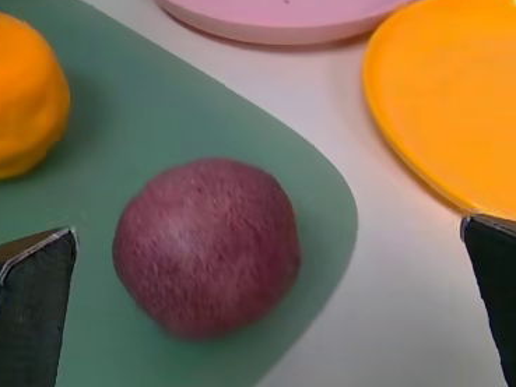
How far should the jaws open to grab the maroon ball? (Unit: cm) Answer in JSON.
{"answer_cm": 6.2}
